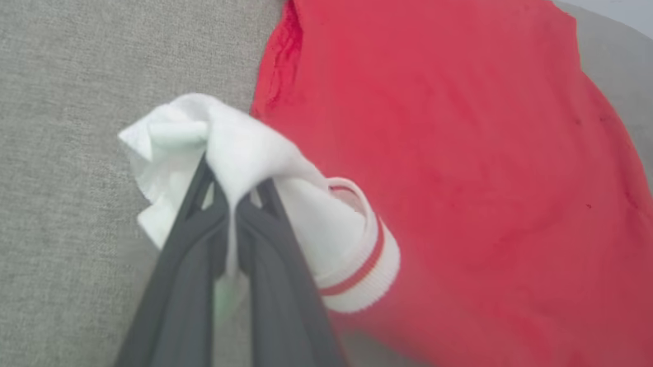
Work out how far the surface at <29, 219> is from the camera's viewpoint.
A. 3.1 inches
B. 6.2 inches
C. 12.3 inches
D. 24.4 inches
B
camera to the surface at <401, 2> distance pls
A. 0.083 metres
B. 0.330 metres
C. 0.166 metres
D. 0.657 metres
B
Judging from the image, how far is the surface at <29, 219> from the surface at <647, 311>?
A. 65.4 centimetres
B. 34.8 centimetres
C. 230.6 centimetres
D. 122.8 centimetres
B
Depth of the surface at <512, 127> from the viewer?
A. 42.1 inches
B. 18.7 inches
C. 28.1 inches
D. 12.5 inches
D
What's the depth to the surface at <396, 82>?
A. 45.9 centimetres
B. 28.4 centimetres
B
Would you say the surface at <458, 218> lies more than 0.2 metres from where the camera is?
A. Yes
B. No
A
